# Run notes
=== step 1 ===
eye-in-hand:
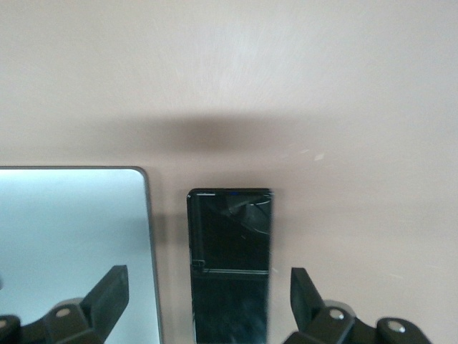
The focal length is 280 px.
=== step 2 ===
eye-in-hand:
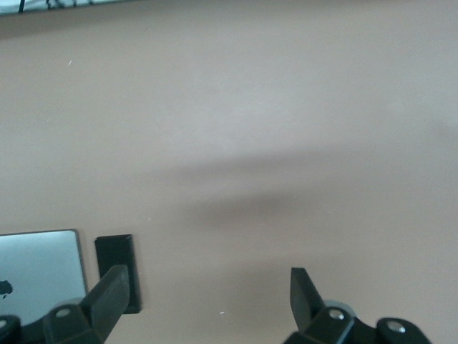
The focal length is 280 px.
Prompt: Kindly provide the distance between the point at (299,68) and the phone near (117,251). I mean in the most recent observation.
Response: Approx. 473 mm

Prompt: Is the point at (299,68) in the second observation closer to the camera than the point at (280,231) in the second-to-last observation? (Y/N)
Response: N

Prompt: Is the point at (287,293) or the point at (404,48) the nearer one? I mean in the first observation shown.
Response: The point at (404,48)

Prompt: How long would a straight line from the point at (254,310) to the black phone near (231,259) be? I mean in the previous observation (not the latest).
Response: Approx. 59 mm

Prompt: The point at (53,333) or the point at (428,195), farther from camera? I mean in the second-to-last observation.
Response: The point at (428,195)

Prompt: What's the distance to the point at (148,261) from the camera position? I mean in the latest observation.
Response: Approx. 534 mm

